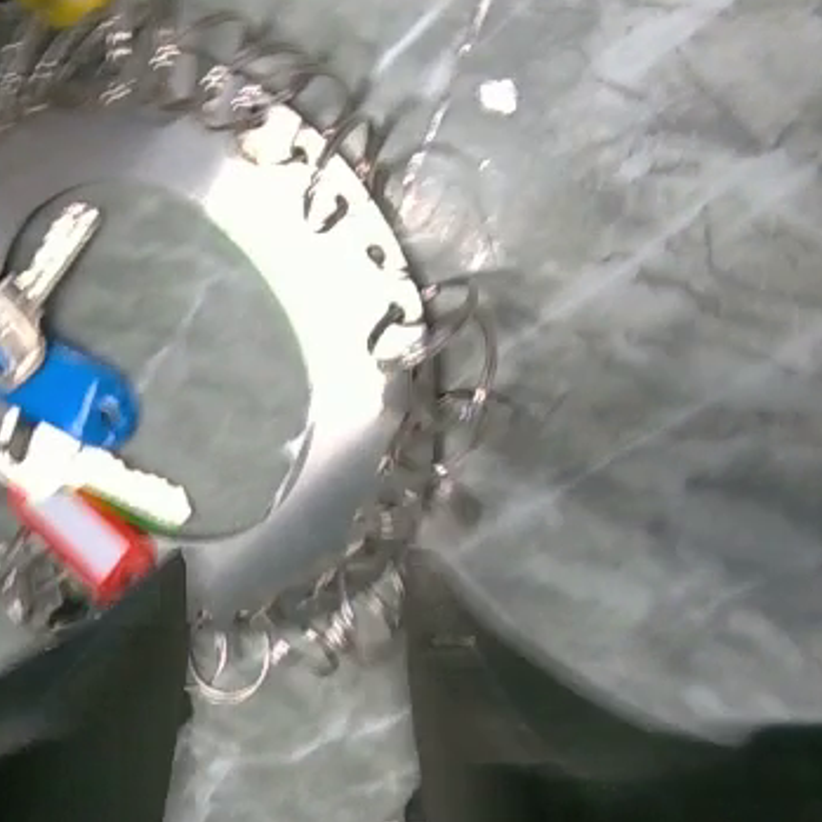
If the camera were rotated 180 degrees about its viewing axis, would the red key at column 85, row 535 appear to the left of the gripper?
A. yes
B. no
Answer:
B.
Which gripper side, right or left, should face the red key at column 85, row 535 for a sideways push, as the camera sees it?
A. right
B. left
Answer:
B.
